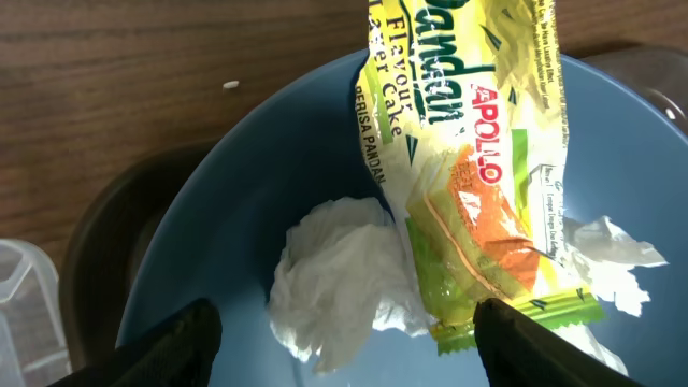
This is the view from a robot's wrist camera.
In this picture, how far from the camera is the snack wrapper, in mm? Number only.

99

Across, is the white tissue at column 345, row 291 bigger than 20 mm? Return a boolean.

True

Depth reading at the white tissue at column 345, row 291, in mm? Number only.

103

